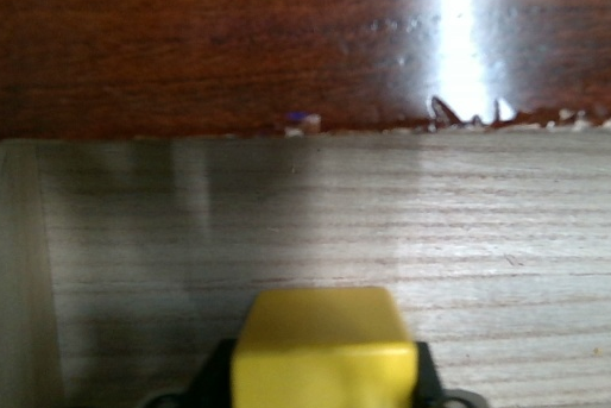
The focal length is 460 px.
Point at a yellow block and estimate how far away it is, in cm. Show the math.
Location: (325, 362)
Edge pixels: (232, 384), (414, 384)
Apparent span = 414 − 232 = 182 px
Physical span ≈ 4.8 cm
Depth = focal length × physical span / apparent span = 460 × 4.8 / 182 = 12.1 cm
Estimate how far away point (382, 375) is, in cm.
12.3
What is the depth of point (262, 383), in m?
0.12
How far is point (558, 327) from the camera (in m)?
0.18
